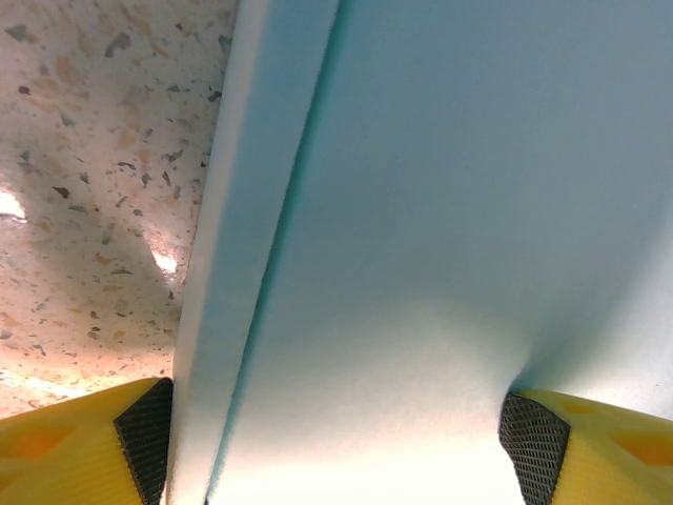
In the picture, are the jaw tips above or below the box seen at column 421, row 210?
below
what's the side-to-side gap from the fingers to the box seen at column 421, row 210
right: 0.013 m
